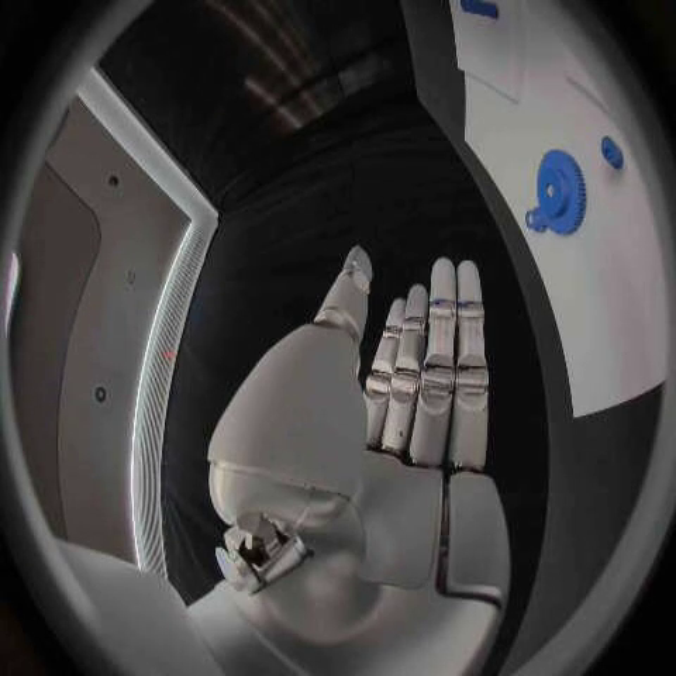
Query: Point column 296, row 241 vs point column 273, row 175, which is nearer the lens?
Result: point column 296, row 241
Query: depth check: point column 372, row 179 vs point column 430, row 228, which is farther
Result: point column 372, row 179
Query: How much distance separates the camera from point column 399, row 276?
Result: 63.1 centimetres
